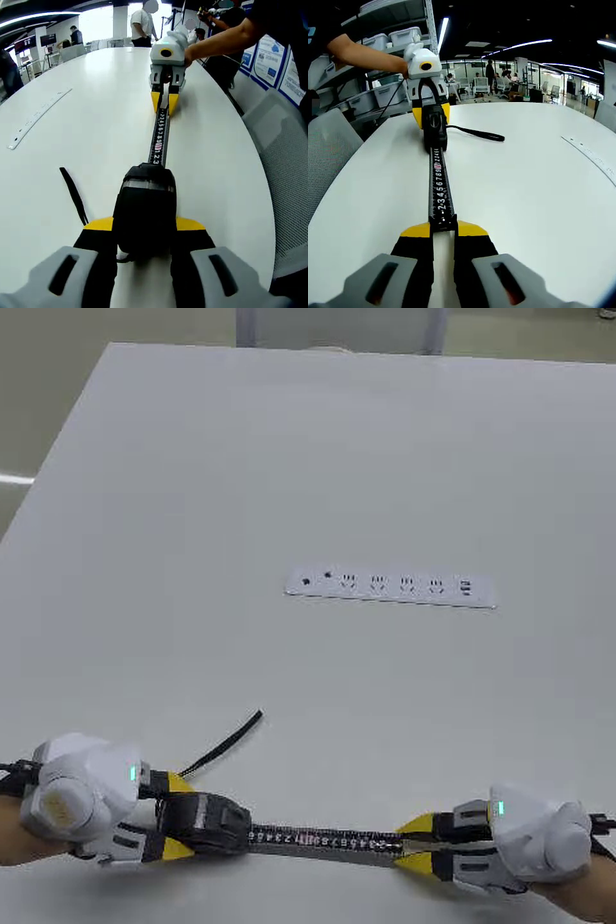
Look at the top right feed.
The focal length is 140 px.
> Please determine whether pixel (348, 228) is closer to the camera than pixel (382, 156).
yes
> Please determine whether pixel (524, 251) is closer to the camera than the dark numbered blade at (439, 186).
yes
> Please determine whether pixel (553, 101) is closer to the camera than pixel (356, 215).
no
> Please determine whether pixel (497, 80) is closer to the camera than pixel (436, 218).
no
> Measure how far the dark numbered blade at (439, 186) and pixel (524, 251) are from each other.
about 121 millimeters
